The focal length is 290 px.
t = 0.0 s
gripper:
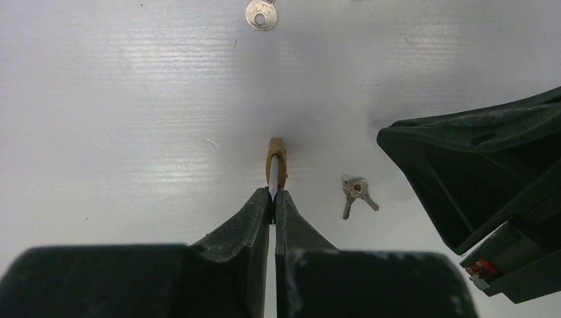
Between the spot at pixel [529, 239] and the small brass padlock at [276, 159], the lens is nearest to the spot at pixel [529, 239].
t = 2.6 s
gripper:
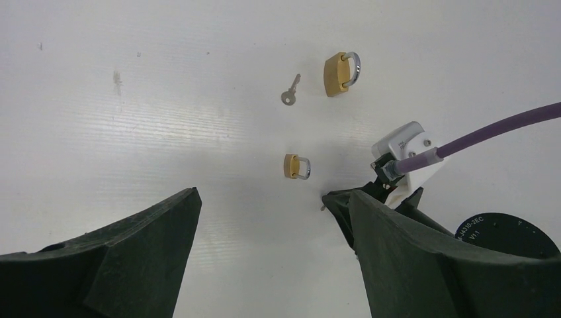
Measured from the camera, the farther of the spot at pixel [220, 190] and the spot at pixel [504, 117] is the spot at pixel [504, 117].
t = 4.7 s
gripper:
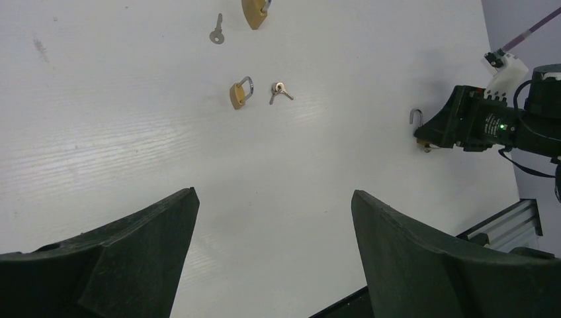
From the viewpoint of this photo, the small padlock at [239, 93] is 37.4 centimetres away.
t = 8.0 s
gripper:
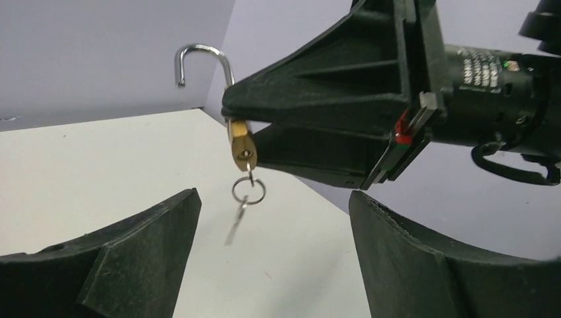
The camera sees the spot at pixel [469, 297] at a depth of 5.4 centimetres.
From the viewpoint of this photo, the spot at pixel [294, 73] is 13.7 centimetres away.
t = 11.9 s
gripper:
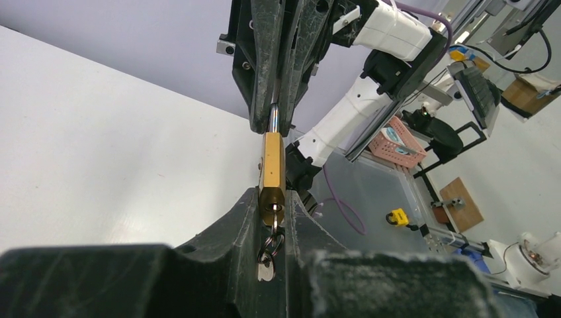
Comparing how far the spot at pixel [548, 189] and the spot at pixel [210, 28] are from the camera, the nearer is the spot at pixel [210, 28].
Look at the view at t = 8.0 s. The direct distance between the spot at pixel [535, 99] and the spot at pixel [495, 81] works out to 2.2 centimetres.
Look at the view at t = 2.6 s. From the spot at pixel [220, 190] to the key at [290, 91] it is 15.2 centimetres.
